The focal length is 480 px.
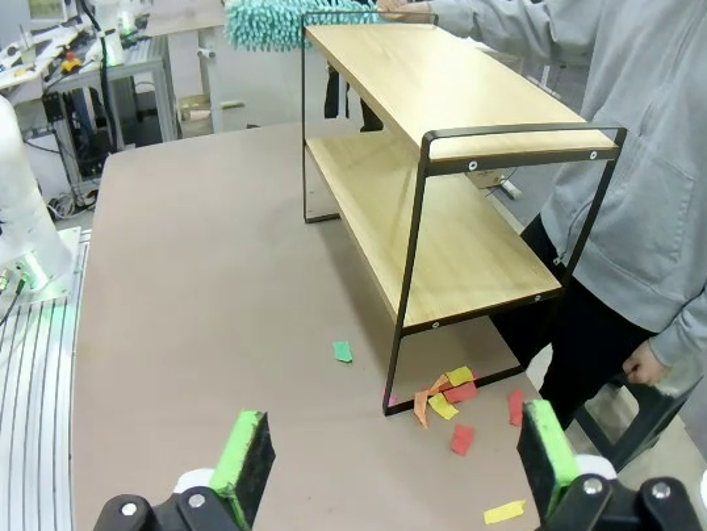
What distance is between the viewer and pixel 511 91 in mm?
413

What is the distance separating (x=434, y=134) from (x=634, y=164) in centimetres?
36.4

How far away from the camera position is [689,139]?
1.433 ft

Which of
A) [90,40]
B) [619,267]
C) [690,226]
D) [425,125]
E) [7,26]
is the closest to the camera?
[425,125]

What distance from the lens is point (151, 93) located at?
255.9 centimetres

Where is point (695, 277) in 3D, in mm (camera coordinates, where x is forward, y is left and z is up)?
(494, -428, -13)

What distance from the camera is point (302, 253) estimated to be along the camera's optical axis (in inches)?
29.83

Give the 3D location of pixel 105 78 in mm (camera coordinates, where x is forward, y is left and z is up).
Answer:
(1810, 1085, 827)

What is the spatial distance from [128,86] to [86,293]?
1.985 metres

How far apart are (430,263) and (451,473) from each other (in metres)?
0.231

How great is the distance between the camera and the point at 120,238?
0.811 meters

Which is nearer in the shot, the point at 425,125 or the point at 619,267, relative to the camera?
the point at 425,125

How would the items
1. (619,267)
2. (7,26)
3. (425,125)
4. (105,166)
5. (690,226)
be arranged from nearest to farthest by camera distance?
(425,125) < (690,226) < (619,267) < (105,166) < (7,26)

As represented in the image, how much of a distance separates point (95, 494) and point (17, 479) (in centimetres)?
27.9

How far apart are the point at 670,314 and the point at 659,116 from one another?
0.259m

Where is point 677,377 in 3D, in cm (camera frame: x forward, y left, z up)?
(81.1, -66.5, -22.7)

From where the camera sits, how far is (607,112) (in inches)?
21.63

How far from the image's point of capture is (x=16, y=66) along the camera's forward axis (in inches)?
74.99

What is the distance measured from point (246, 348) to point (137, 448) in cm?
19.6

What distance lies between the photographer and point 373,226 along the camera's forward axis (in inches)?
21.40

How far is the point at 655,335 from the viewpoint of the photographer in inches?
22.65

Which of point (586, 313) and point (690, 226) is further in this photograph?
point (586, 313)

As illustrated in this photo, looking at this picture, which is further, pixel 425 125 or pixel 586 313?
pixel 586 313
